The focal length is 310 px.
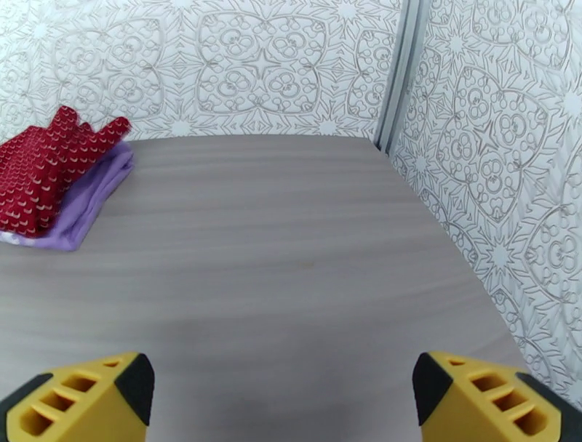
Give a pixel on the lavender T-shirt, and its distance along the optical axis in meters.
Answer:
(91,195), 0.274 meters

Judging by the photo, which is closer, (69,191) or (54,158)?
(54,158)

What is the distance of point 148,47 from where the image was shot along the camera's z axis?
34.8 cm

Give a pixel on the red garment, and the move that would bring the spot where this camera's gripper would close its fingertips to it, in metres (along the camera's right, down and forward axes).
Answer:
(46, 174), offset (-0.226, -0.096, 0.119)

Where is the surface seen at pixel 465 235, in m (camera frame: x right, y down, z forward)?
(0.241, 0.014, 0.367)

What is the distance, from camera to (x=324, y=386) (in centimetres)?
17.8

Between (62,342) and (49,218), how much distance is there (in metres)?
0.115

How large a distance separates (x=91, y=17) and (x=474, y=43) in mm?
540

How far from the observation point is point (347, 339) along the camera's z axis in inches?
8.19

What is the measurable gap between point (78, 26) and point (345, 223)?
474 millimetres

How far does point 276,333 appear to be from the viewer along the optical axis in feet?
0.679

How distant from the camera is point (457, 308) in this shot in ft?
0.778

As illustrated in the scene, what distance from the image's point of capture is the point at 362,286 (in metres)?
0.249

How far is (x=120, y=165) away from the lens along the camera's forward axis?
324mm

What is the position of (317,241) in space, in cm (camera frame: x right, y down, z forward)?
(2.6, 1.6, 28.6)

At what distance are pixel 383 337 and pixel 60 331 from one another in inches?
9.86

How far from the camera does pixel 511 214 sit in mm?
282

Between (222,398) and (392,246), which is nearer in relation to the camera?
(222,398)

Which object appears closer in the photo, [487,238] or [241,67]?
[487,238]
